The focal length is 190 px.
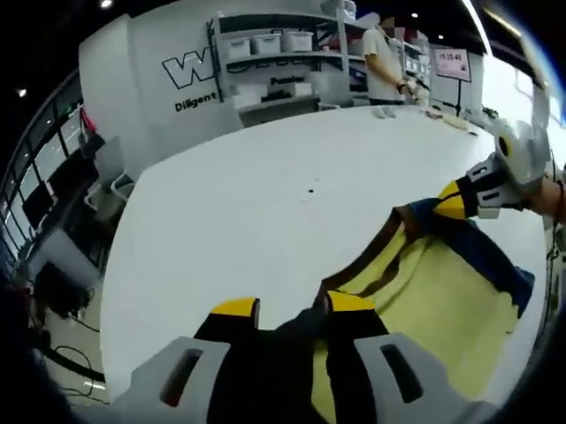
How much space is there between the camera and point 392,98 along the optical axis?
3.502 feet

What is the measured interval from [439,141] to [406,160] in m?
0.333

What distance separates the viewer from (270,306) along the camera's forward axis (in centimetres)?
19.8

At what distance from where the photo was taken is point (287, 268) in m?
0.236

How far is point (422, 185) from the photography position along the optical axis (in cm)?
33.0

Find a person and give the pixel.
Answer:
(385,57)

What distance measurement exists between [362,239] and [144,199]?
57.1 centimetres

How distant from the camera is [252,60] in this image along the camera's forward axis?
1481mm

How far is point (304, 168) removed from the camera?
0.426 meters

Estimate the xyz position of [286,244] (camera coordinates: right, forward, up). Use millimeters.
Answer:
(-2, 266, -47)

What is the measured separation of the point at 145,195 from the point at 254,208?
0.396 meters

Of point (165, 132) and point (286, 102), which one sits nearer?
point (165, 132)

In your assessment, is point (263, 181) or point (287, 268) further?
point (263, 181)

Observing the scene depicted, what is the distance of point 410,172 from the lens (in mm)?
373

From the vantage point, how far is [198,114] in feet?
2.453

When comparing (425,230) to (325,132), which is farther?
(325,132)

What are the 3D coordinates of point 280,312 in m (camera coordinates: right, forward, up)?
(-0.007, 0.191, -0.114)

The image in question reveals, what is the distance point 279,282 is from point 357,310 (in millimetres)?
152
